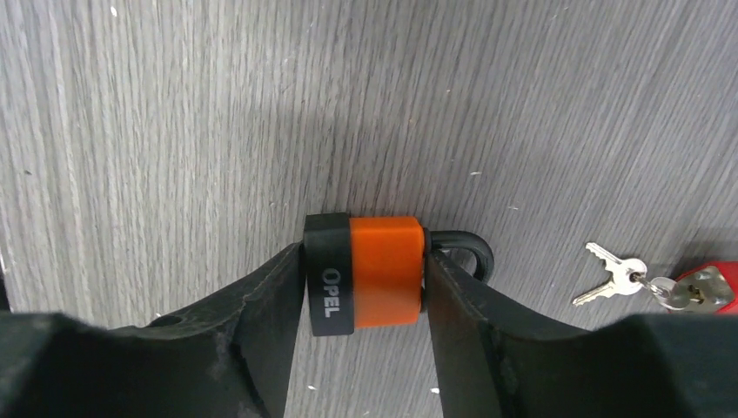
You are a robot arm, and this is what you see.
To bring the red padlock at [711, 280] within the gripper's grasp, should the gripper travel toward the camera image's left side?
No.

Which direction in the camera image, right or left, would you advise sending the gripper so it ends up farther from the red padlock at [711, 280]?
Left.

